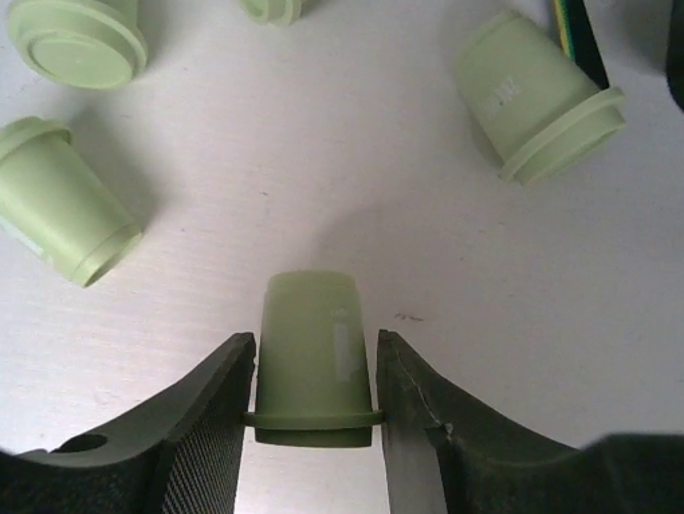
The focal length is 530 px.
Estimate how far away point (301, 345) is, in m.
0.134
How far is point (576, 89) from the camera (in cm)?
13.3
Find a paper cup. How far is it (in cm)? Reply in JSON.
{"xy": [314, 396], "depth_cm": 12.8}
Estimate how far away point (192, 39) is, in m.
0.164
